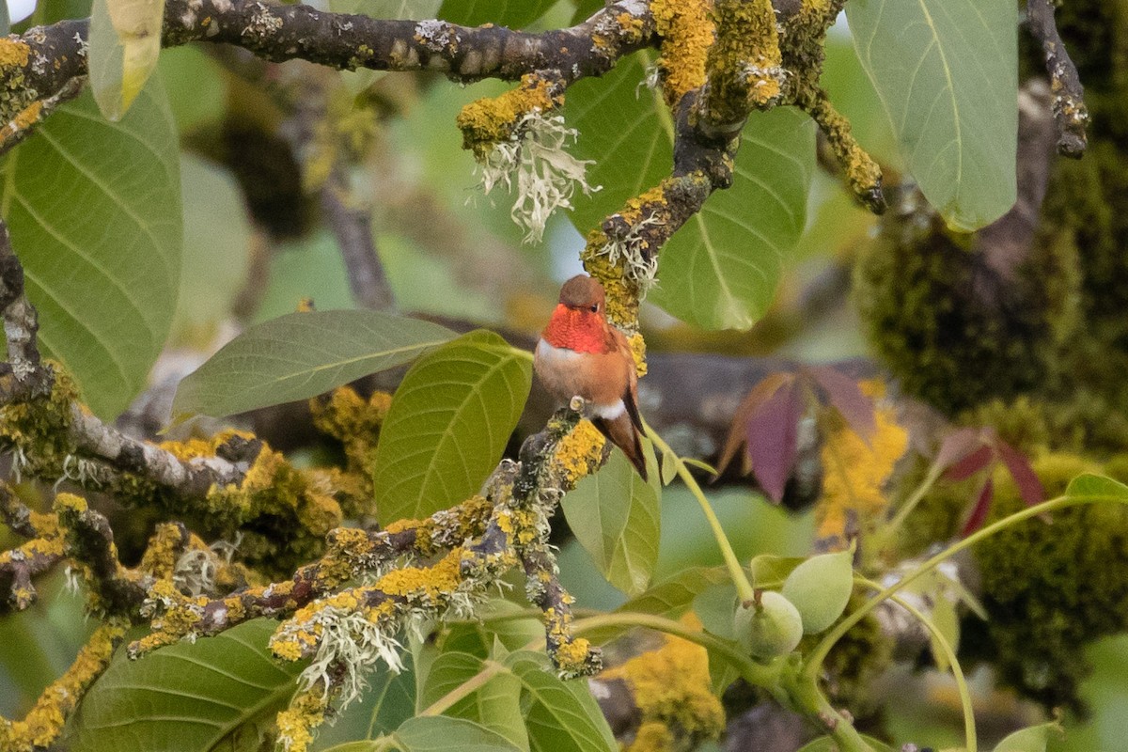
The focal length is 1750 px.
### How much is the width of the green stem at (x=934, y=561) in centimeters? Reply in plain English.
The green stem at (x=934, y=561): about 0.3 cm.

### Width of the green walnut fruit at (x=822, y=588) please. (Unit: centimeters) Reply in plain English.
Best guess: 2.0 cm.

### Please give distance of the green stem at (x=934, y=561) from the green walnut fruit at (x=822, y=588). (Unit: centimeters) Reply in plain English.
Close to 7.5 cm.

